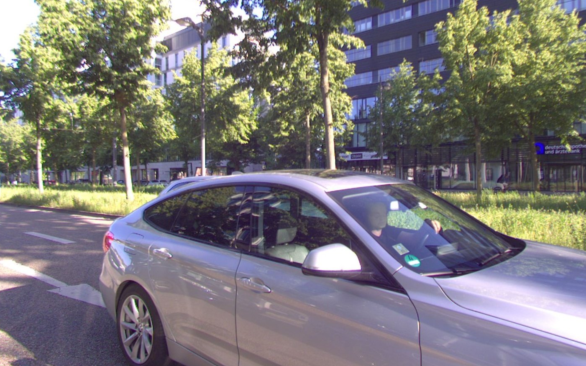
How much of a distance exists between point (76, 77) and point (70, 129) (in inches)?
1291

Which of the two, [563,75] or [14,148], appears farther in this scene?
[14,148]

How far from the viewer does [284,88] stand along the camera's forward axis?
24.9m

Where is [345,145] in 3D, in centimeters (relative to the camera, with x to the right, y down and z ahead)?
(487, -338, 3852)

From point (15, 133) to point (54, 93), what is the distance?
49.8 m

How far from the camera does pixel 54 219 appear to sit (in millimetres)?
15578

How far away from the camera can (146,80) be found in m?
15.6

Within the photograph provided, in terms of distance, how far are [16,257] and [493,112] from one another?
86.6 ft

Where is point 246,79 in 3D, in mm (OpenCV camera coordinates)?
(-1289, -2817, 11613)

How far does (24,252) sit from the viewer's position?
8.61m

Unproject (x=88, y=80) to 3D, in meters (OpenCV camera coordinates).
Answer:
(-7.86, -3.82, 15.98)

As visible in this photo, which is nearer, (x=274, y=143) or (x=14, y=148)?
(x=274, y=143)

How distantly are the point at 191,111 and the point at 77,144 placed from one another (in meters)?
22.8

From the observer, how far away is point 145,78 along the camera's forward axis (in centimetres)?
1574

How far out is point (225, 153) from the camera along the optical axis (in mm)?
42903

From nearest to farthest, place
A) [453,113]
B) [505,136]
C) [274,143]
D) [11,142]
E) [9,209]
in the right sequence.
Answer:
[453,113] < [9,209] < [505,136] < [274,143] < [11,142]

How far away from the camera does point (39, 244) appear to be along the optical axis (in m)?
9.53

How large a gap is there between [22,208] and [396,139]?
24720 millimetres

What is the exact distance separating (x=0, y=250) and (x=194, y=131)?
22.6 m

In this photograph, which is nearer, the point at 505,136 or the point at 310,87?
the point at 310,87

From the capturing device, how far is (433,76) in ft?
60.8

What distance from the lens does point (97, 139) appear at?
43311 millimetres

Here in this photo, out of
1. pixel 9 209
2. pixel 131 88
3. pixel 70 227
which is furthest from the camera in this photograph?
pixel 9 209
